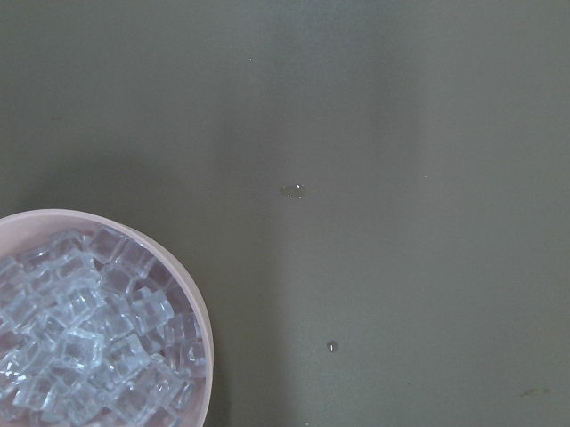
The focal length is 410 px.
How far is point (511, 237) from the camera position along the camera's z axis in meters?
0.338

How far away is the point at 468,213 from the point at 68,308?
0.317m

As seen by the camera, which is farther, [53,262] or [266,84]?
[266,84]

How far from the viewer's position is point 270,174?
0.348m

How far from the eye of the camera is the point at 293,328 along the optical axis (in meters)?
0.349

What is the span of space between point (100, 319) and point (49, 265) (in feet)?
0.185

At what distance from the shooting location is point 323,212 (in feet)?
1.136

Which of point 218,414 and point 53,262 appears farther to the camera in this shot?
point 218,414

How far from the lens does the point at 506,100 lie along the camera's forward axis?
13.23 inches

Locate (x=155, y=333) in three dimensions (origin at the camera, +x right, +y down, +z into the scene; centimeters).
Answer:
(-9.5, 8.8, 30.0)

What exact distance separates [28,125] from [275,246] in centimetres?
24.0

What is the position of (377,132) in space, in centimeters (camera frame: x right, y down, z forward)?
(7.6, -6.6, 34.3)

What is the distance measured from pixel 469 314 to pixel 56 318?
12.59 inches

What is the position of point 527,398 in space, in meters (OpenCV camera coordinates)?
(0.199, 0.155, 0.339)

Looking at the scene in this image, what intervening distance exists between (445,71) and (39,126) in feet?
1.146

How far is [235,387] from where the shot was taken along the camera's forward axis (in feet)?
1.158

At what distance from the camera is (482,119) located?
0.337 meters

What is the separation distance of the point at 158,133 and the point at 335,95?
154mm

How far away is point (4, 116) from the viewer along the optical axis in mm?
360

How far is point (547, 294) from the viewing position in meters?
0.337

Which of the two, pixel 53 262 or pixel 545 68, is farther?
pixel 545 68
